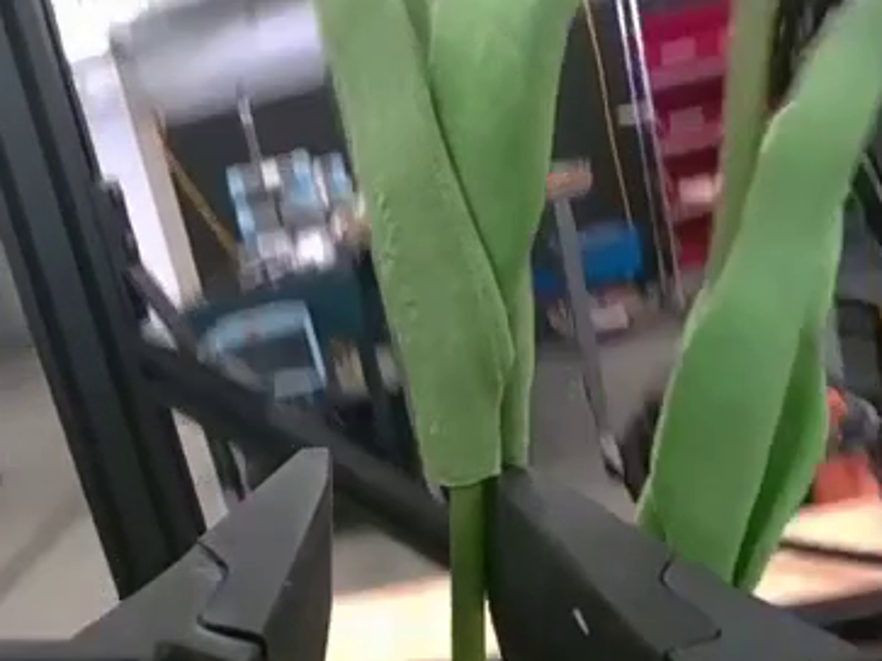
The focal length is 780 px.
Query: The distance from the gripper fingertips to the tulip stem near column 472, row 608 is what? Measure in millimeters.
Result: 19 millimeters
